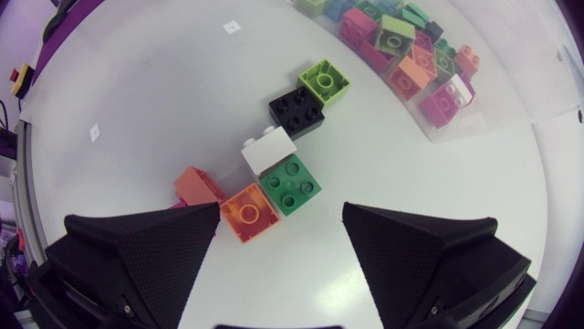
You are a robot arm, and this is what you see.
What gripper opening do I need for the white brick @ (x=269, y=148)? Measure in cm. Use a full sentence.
The white brick @ (x=269, y=148) is approximately 1.9 cm in width.
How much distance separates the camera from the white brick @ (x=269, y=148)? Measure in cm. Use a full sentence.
Seen from the camera, the white brick @ (x=269, y=148) lies at a depth of 13.4 cm.
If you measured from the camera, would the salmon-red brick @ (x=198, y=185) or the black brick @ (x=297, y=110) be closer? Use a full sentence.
Weighing the salmon-red brick @ (x=198, y=185) against the black brick @ (x=297, y=110) for camera distance, the nearer is the salmon-red brick.
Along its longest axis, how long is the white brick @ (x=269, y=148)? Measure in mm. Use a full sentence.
Physically, the white brick @ (x=269, y=148) is about 32 mm in length.
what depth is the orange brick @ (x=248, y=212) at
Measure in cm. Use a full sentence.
The orange brick @ (x=248, y=212) is at a depth of 13.8 cm.
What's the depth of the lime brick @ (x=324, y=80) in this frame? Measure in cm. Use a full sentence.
The camera is separated from the lime brick @ (x=324, y=80) by 16.2 cm.
